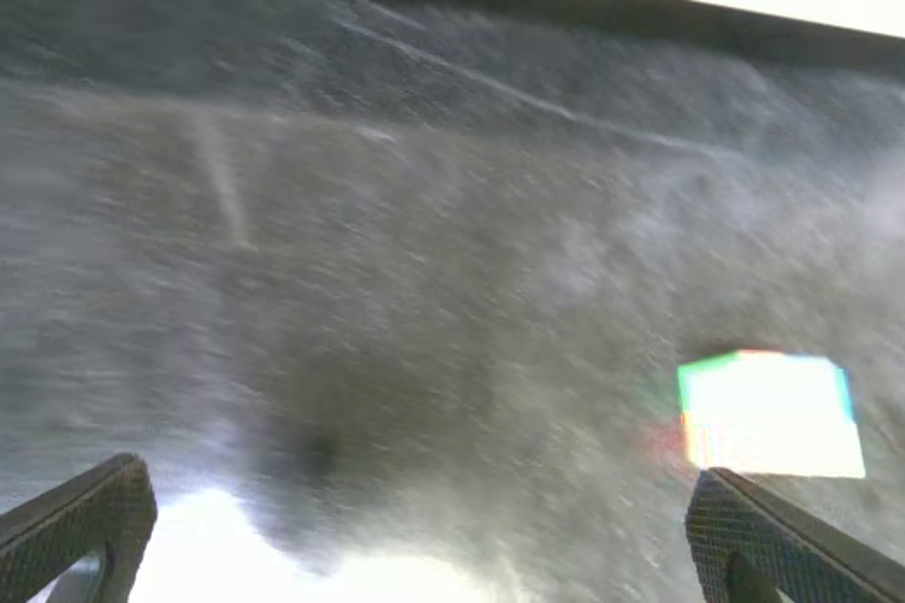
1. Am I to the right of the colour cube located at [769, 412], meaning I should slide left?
no
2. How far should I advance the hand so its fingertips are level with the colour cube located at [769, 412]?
Close to 162 mm.
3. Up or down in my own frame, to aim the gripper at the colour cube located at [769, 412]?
It's down.
